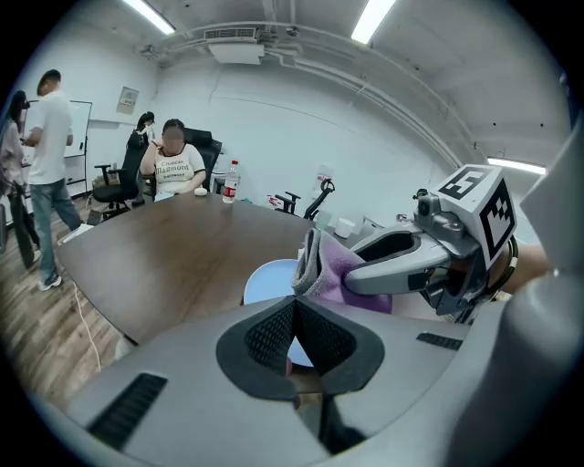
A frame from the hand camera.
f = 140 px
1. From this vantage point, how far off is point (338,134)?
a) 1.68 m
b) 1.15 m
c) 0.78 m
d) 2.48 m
d) 2.48 m
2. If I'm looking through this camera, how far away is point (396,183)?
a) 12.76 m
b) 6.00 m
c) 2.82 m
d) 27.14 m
c) 2.82 m
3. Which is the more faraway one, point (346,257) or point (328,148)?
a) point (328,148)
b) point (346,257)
a) point (328,148)
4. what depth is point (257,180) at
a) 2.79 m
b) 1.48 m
a) 2.79 m
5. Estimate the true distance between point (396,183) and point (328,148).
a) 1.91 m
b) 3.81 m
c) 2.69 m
a) 1.91 m
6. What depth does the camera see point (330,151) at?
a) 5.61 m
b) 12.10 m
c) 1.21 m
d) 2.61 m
d) 2.61 m
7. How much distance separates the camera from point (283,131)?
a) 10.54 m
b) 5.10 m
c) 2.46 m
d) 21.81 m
c) 2.46 m
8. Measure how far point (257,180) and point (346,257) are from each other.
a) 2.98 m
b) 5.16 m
a) 2.98 m
